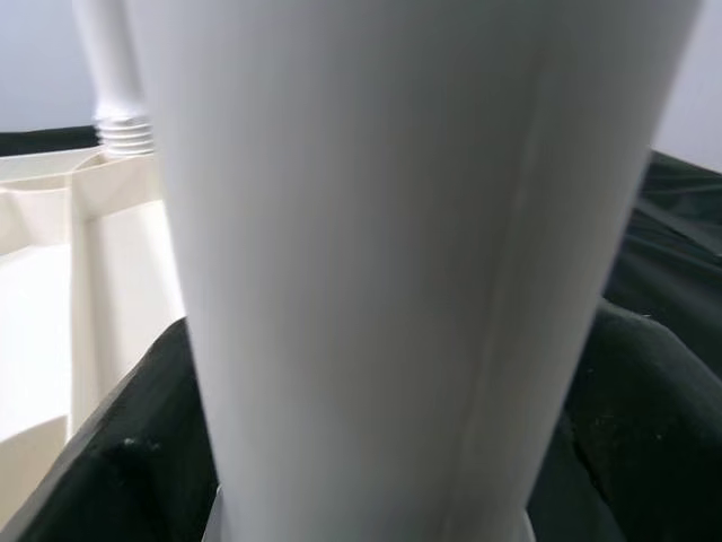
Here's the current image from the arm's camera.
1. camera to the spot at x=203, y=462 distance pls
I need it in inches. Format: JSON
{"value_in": 2.5}
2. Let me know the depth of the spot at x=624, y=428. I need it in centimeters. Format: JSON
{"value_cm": 6.5}
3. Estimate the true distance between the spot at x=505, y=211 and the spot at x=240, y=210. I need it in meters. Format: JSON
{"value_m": 0.029}
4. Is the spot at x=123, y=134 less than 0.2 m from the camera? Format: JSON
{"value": false}
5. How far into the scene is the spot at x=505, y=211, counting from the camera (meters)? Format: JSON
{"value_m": 0.047}
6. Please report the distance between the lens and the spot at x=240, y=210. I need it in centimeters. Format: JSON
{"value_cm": 5.2}
